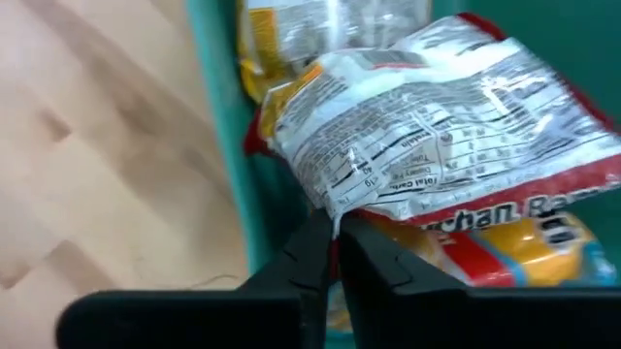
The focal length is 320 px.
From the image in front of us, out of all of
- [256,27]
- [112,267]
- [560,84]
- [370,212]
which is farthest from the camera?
[112,267]

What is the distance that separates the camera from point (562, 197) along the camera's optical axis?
10.8 centimetres

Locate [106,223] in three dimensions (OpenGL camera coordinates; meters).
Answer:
(-0.121, -0.030, -0.187)

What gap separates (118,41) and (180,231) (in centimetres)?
12.2

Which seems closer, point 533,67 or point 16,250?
point 533,67

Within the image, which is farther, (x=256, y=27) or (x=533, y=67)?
(x=256, y=27)

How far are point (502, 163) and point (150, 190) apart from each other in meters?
0.182

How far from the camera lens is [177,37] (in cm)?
19.5

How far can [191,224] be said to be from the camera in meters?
0.192

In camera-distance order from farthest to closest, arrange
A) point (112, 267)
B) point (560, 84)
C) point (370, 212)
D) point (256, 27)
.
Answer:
point (112, 267) > point (256, 27) > point (560, 84) > point (370, 212)

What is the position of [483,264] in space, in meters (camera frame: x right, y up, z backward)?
(0.060, -0.031, -0.108)

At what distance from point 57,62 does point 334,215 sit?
196 mm

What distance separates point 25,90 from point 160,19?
8.9cm

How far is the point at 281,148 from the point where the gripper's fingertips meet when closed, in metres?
0.042

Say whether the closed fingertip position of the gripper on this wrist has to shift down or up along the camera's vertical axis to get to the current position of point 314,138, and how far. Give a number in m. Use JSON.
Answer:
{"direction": "up", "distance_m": 0.032}

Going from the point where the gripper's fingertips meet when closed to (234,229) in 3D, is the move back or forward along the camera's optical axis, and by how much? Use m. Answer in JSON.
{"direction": "forward", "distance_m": 0.085}

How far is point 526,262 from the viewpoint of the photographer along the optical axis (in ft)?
0.361

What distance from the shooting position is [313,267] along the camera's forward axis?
6.7cm

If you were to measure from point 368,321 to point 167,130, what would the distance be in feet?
0.546

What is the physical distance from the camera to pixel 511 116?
118 mm

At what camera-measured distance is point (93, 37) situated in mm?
190

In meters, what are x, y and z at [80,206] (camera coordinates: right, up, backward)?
(-0.136, -0.020, -0.186)

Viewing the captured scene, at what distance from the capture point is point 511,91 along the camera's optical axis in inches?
4.86

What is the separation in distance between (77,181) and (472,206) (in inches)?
8.20

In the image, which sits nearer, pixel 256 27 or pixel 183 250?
pixel 256 27

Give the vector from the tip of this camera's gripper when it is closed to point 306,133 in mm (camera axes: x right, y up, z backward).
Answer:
(-12, 34, -14)

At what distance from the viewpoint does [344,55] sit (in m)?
0.136
